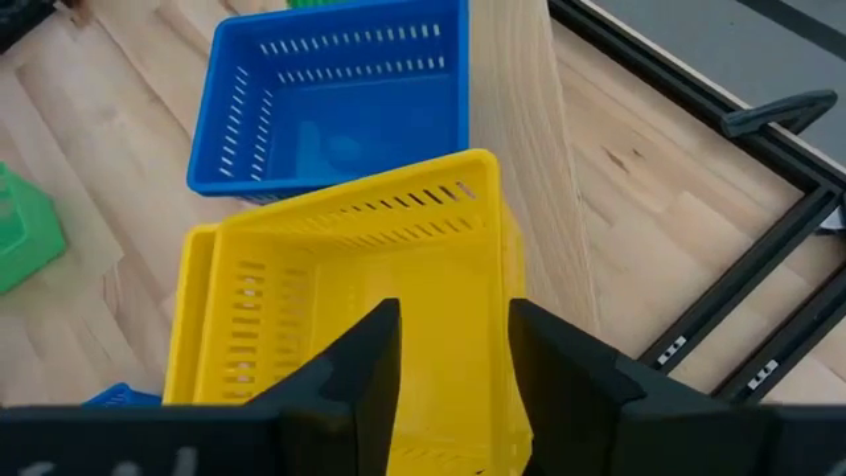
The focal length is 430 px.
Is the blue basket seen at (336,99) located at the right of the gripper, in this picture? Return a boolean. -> False
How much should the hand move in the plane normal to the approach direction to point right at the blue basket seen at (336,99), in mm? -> Left: 68 mm, up: 43 mm.
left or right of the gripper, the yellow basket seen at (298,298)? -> Left.
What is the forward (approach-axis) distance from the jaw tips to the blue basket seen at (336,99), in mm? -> 213 mm.
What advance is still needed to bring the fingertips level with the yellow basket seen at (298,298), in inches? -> 4.2 in.
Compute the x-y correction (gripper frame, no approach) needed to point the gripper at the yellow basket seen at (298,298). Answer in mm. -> Left: 75 mm, down: 53 mm.
